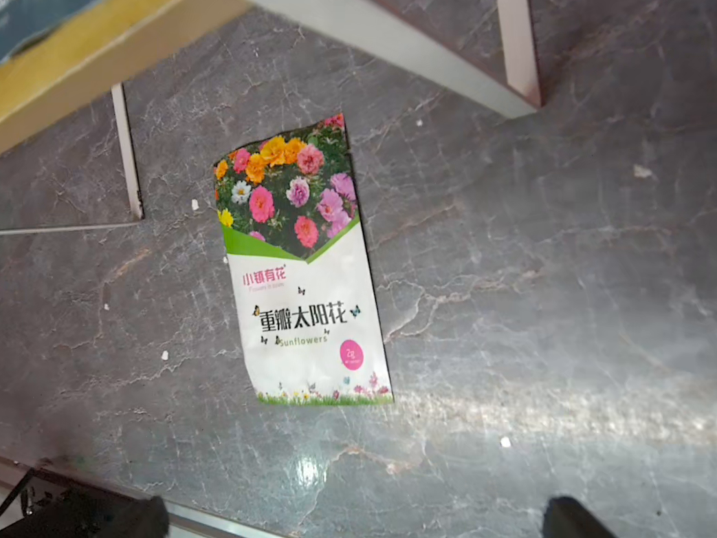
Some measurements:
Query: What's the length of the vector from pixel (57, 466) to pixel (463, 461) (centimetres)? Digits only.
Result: 44.6
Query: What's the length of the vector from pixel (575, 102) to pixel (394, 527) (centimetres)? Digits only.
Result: 22.4
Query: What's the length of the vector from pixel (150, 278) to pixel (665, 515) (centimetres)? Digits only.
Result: 34.0
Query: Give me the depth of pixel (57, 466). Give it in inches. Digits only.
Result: 18.6
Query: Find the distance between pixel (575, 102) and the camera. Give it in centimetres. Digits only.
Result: 19.2
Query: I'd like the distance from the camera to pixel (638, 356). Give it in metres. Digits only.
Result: 0.192
